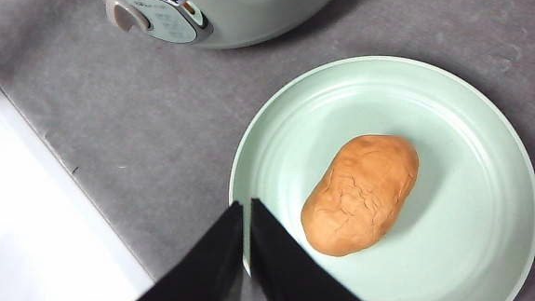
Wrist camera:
The longest measurement of the potato is around 0.088 m.
